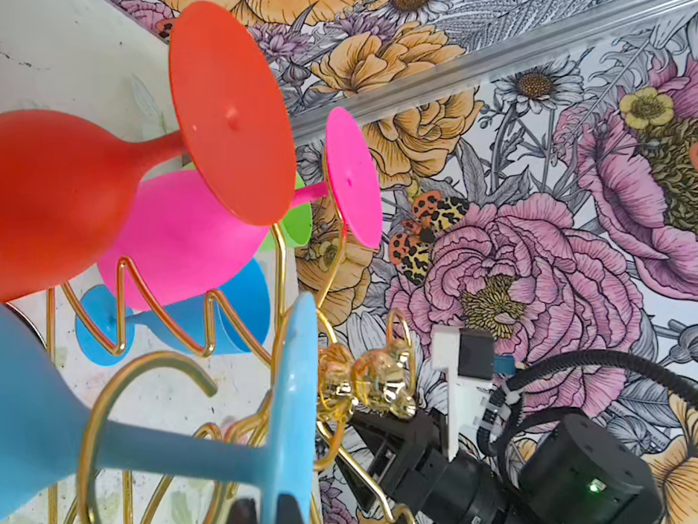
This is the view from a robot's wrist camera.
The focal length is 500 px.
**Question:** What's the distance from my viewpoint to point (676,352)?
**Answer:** about 76.3 centimeters

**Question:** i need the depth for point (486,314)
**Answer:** about 85.0 centimeters

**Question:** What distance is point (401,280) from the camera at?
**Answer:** about 90.5 centimeters

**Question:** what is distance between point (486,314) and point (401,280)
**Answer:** about 14.7 centimeters

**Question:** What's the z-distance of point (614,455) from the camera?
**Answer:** about 38.7 centimeters

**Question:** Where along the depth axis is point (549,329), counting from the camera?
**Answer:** about 81.8 centimeters

